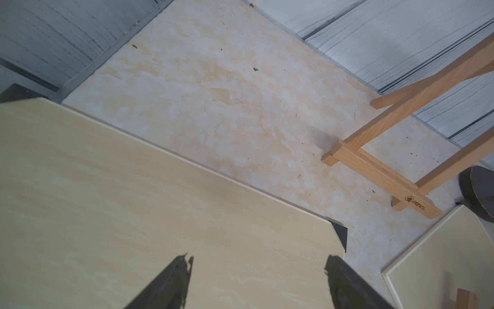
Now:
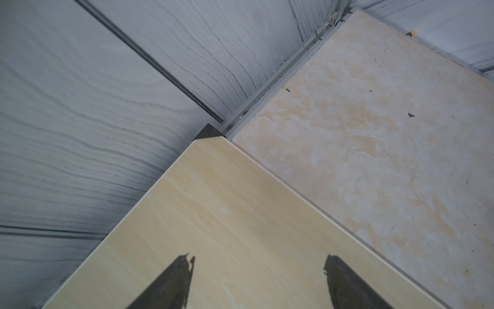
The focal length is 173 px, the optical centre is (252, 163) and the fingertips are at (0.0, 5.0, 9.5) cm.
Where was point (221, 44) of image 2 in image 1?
out of view
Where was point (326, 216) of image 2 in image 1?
[190, 161]
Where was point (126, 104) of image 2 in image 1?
out of view
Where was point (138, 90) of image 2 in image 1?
out of view
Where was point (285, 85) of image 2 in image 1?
[131, 41]
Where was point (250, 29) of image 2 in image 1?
out of view
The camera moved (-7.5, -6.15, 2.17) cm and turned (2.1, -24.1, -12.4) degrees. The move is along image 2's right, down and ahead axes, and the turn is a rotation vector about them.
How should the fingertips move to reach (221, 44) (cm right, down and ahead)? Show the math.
Match in image 1: out of view, so can't triangulate
Depth by eye ≈ 21.1 cm
Right of the camera ≈ -3.8 cm
Down from the camera ≈ -13.6 cm
From the fingertips = (right, down, depth) - fingertips = (-3.8, -13.6, 21.1) - (0.0, 5.0, 9.5) = (-3.8, -18.6, 11.6) cm
Would the fingertips close on that exact spot? no
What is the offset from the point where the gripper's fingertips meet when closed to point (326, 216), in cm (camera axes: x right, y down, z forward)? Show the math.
Match in image 1: (190, 161)
Lens distortion: small
Corrected for the turn = (190, 161) rotated by (-2.1, 24.1, 12.4) degrees = (266, 162)
Parallax in x = 266 - 326 = -60 px
Pixels from centre = 266 - 252 = 14 px
Depth = (focal length × move right - pixels from centre × move ahead) / parallax = (173 × (-7.5) - 14 × 2.17) / (-60) = (-1297.5 - 30.38) / (-60) = -1327.88 / (-60) = 22.1 cm
Right of the camera ≈ 9.5 cm
Down from the camera ≈ 6.3 cm
From the fingertips = (right, down, depth) - fingertips = (9.5, 6.3, 22.1) - (0.0, 5.0, 9.5) = (9.5, 1.3, 12.6) cm
Would the fingertips close on that exact spot? no
